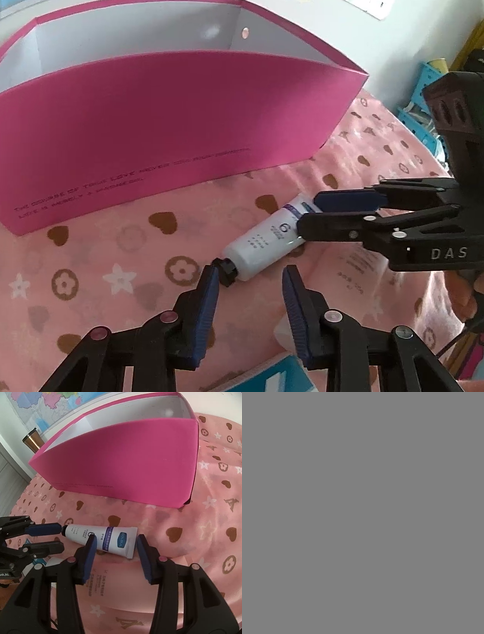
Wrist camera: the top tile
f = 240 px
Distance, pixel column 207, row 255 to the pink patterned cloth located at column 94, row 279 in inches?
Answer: About 3.0 inches
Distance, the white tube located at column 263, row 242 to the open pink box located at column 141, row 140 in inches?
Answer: About 3.6 inches
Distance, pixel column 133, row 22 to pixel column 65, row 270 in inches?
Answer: About 11.7 inches
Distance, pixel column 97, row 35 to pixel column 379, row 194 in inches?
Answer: About 14.3 inches
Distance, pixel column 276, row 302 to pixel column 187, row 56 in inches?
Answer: About 5.7 inches
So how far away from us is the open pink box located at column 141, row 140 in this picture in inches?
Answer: About 4.9 inches
